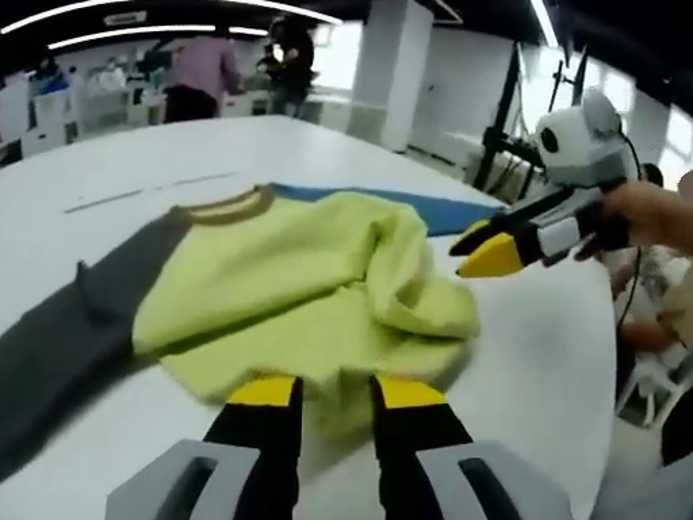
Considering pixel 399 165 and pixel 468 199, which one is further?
pixel 399 165

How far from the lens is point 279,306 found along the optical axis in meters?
0.194

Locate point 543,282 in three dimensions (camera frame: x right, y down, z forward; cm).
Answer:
(25.3, 2.9, 30.5)

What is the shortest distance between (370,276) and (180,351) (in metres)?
0.146

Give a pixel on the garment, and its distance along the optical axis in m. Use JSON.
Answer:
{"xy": [297, 283], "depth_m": 0.208}

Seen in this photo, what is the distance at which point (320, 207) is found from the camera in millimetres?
267

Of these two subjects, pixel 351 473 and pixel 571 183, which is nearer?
pixel 351 473

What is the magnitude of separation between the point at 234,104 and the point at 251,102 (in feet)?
0.595

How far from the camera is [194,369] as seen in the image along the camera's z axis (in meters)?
0.140

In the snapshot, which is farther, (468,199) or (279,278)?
(468,199)

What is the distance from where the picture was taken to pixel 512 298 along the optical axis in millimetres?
263

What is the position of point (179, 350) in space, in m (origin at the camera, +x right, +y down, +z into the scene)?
(-0.101, 0.055, 0.147)

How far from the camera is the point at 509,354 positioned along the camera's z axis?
0.198m

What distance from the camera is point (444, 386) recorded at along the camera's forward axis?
0.168 metres

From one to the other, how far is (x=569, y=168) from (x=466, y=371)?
0.179 metres

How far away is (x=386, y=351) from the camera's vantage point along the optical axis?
17.8cm

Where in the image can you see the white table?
(53, 209)

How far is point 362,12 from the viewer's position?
367.8 centimetres

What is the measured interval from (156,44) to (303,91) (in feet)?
14.801
